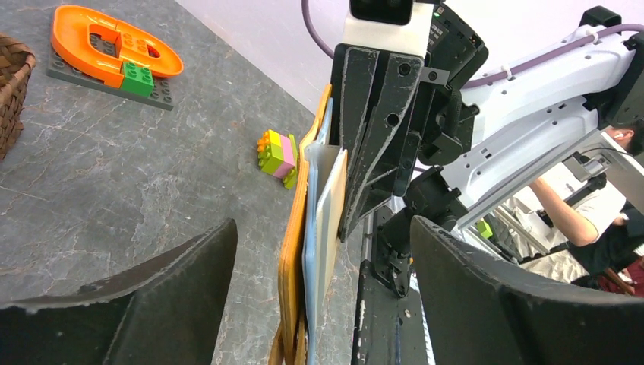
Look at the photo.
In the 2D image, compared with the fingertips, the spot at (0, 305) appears lower.
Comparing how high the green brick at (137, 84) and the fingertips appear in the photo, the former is higher.
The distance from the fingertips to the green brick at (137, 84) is 0.346 m.
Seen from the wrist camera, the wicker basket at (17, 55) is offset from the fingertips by 0.226 m to the left.
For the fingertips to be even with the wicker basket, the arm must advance 0.147 m.
